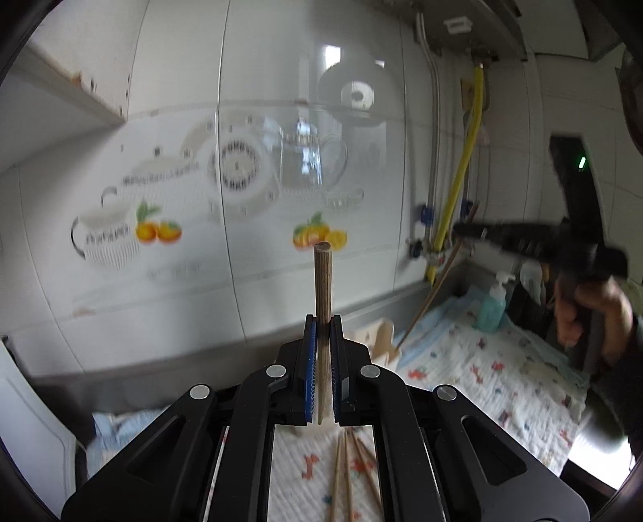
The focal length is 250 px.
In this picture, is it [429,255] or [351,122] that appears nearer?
[351,122]

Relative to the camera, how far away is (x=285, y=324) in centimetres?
41.9

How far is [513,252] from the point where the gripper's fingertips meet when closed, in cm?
14.6

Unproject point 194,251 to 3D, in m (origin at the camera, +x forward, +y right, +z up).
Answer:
(0.301, -0.174, 0.012)

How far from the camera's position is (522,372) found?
38.1 cm

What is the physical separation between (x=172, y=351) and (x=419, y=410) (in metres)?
0.394

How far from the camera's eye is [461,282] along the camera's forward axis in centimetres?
67.6

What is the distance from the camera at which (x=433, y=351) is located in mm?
494

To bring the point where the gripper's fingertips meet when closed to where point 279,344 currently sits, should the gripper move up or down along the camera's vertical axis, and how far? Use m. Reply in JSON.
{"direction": "down", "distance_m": 0.108}

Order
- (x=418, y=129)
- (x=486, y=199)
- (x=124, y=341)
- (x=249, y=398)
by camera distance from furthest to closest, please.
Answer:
1. (x=486, y=199)
2. (x=418, y=129)
3. (x=124, y=341)
4. (x=249, y=398)

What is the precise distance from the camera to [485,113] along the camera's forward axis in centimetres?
49.4

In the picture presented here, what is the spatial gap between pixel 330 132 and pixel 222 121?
0.522 feet

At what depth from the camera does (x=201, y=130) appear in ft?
0.824

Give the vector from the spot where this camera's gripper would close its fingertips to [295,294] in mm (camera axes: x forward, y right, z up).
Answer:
(278, -48, -23)

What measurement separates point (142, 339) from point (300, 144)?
37.9 centimetres

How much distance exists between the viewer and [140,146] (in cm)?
21.7

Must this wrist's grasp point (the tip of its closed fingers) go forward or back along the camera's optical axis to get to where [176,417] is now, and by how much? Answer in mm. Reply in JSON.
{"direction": "back", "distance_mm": 82}

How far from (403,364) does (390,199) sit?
1.100 feet

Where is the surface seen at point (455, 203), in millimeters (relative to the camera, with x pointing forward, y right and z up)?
(481, 288, 123)

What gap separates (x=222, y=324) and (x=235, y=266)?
99mm

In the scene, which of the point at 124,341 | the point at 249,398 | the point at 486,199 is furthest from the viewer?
the point at 486,199

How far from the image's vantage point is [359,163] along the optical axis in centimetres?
38.3

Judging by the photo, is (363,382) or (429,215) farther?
(429,215)

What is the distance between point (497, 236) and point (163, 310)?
16.12 inches

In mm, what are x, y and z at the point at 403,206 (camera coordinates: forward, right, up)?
(465, 156, 105)

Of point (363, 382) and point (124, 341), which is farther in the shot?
point (124, 341)

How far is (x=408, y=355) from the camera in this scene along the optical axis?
0.492 m
